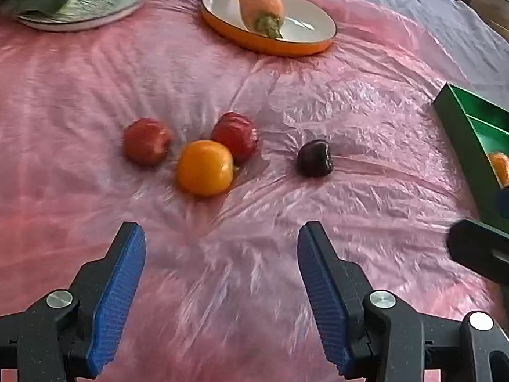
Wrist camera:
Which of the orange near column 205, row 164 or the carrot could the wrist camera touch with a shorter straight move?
the orange
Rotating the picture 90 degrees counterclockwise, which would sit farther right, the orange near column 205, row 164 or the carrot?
the orange
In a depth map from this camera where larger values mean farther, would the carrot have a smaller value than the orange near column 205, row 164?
no
